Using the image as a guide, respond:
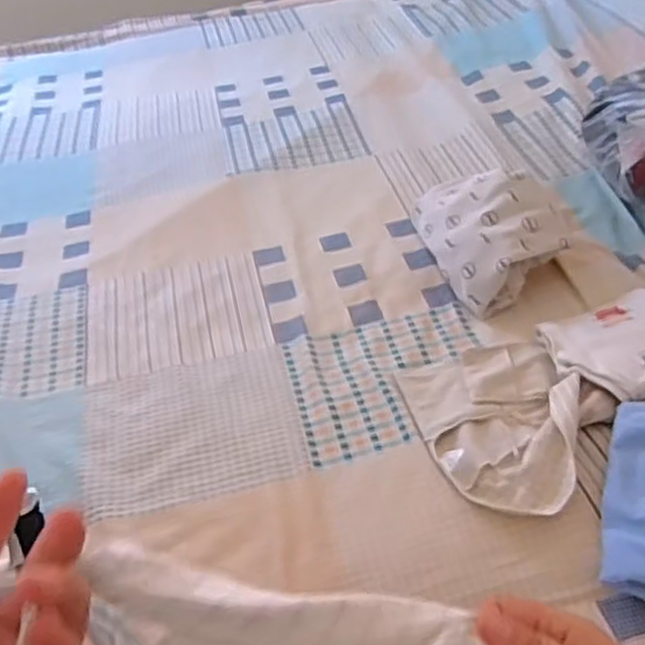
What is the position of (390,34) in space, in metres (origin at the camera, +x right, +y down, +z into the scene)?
(0.139, -0.583, 1.488)

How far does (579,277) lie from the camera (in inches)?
33.12

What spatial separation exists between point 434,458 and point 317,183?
0.543m

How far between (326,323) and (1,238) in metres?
0.522

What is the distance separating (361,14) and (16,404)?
46.05 inches

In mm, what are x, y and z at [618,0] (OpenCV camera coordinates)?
(570, -619, 1389)

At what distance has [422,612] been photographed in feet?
1.156

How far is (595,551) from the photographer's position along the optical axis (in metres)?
0.584

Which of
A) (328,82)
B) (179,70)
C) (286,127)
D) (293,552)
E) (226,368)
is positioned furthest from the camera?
(179,70)

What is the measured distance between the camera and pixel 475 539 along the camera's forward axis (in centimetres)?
60.9

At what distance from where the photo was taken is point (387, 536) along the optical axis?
0.623 m

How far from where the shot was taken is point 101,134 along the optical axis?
50.78 inches

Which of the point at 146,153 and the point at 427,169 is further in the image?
the point at 146,153

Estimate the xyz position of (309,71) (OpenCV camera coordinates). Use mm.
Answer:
(-24, -474, 1400)

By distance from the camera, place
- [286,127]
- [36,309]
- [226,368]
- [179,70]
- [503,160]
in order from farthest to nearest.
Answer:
[179,70] > [286,127] > [503,160] > [36,309] > [226,368]

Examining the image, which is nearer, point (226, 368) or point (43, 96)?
point (226, 368)

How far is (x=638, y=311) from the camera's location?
73.9 cm

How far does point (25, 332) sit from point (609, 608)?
2.274 feet

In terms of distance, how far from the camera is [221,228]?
1.019 m

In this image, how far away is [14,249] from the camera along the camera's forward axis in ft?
3.411

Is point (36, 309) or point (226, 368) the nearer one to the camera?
point (226, 368)

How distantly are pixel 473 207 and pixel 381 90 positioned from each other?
20.49 inches

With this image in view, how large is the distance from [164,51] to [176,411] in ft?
3.474
